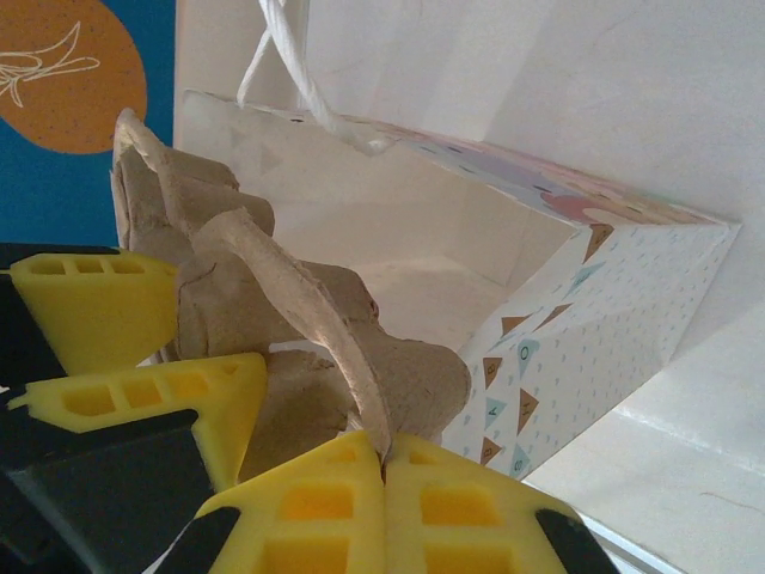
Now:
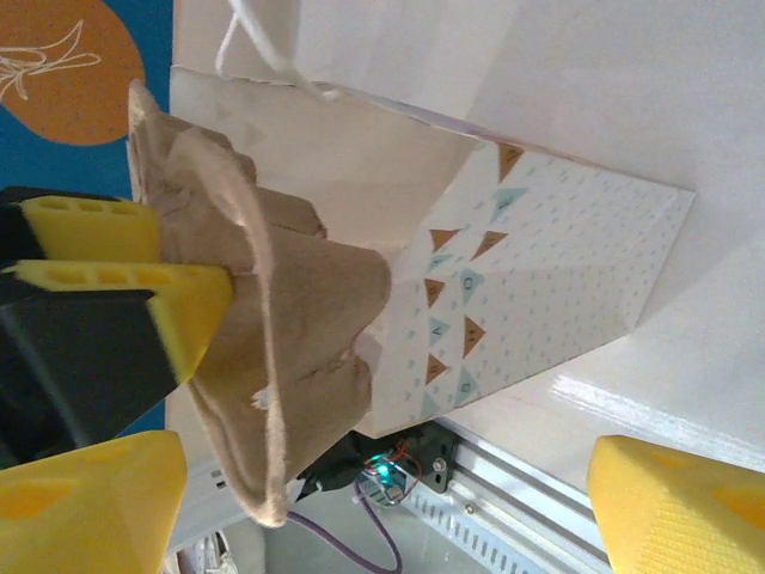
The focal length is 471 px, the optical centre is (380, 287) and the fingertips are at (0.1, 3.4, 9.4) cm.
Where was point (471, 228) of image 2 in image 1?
[543, 309]
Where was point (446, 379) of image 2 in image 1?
[500, 461]
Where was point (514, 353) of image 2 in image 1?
[564, 416]
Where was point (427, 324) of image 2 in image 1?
[483, 406]
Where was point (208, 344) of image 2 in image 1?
[248, 442]
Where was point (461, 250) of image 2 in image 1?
[527, 327]
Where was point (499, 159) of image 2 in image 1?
[589, 242]
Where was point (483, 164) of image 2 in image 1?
[574, 250]
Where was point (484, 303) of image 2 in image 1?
[539, 370]
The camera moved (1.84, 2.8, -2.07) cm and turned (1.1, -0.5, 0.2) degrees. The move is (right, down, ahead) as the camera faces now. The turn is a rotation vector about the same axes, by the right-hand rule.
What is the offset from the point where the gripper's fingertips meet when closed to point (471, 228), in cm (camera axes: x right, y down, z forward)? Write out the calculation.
Same point in image 1: (543, 309)
Lens distortion: small
Without the rotation = (543, 309) rotated by (-1.1, 0.5, -0.2) degrees = (548, 318)
Parallax in y = 318 - 228 = 90 px
Pixels from centre = 318 - 287 = 31 px
Depth = (focal length * move down - pixels from centre * move ahead) / parallax = (471 * 2.8 - 31 * (-2.07)) / 90 = (1318.8 - (-64.17)) / 90 = 1382.97 / 90 = 15.4 cm
Right of the camera = (x - centre x) * depth / focal length = (471 - 380) * 15.4 / 471 = 3.0 cm
Down from the camera = (y - centre y) * depth / focal length = (228 - 287) * 15.4 / 471 = -1.9 cm
Offset = (right, down, depth) - fingertips = (3.0, -1.9, 15.4) - (0.1, 3.4, 9.4) = (2.9, -5.3, 6.0) cm
Would the fingertips close on that exact spot? no
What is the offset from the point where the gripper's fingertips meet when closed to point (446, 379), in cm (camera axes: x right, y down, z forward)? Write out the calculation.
Same point in image 1: (500, 461)
Lens distortion: small
Without the rotation = (500, 461) rotated by (-1.1, 0.5, -0.2) degrees = (506, 471)
Parallax in y = 471 - 379 = 92 px
Pixels from centre = 471 - 287 = 184 px
Depth = (focal length * move down - pixels from centre * move ahead) / parallax = (471 * 2.8 - 184 * (-2.07)) / 92 = (1318.8 - (-380.88)) / 92 = 1699.68 / 92 = 18.5 cm
Right of the camera = (x - centre x) * depth / focal length = (446 - 380) * 18.5 / 471 = 2.6 cm
Down from the camera = (y - centre y) * depth / focal length = (379 - 287) * 18.5 / 471 = 3.6 cm
Offset = (right, down, depth) - fingertips = (2.6, 3.6, 18.5) - (0.1, 3.4, 9.4) = (2.5, 0.2, 9.1) cm
Would the fingertips close on that exact spot? no
